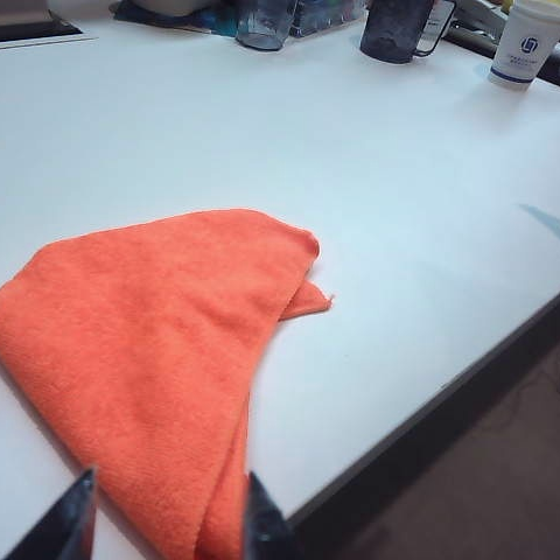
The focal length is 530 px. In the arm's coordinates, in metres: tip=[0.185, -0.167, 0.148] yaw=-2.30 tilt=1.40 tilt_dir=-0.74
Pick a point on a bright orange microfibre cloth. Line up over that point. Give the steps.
Bright orange microfibre cloth: at (132, 331)
Spot straight below the gripper: below the picture
Gap right in the picture: about -0.031 m
Gap up in the picture: about 0.148 m
Picture right, in the arm's axes = (cos(yaw), sin(yaw)) = (cos(-2.30), sin(-2.30)) = (-0.666, -0.746)
Picture up, in the arm's axes = (-sin(yaw), cos(yaw)) = (0.746, -0.666)
Move = gap right * picture right + gap up * picture up = -0.031 * (-0.666, -0.746) + 0.148 * (0.746, -0.666) = (0.131, -0.075) m
Target = tip + move = (0.185, -0.167) + (0.131, -0.075) = (0.316, -0.242) m
Distance to move = sqrt(0.131^2 + (-0.075)^2) = 0.151 m
Lined up already (within 0.02 m)? 0.151 >= 0.02, so no
